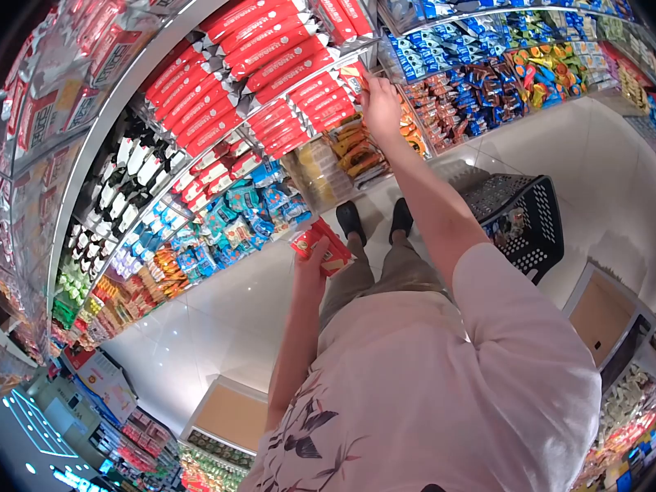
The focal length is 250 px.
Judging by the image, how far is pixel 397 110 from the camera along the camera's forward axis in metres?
0.409

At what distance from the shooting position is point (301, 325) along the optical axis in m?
0.409

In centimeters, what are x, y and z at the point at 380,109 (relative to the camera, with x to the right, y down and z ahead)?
(9.3, -25.0, 40.3)

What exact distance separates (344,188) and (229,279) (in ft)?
3.975

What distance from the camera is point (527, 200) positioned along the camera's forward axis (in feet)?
2.790

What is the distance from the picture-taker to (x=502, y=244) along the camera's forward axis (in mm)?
1021

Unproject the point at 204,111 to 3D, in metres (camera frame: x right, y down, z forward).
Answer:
(-0.153, -0.166, 0.251)

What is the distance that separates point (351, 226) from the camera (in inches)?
50.49

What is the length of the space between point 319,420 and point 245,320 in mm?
1730

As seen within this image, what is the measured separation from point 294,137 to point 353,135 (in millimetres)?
218

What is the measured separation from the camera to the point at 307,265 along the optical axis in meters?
0.426

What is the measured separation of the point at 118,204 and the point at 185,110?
295mm

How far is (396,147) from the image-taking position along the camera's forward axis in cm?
40.2

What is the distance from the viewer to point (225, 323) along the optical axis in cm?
184.9

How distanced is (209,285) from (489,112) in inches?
75.62

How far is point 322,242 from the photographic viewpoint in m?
0.424

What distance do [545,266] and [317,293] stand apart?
97.1 cm

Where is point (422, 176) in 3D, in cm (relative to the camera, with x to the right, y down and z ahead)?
(14.3, -10.5, 35.2)
